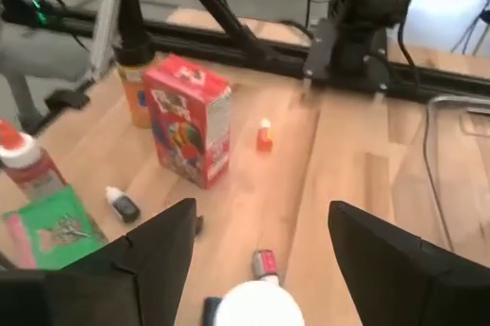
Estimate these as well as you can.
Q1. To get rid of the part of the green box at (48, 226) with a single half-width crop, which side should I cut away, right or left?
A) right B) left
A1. B)

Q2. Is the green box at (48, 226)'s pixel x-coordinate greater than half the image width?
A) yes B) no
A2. B)

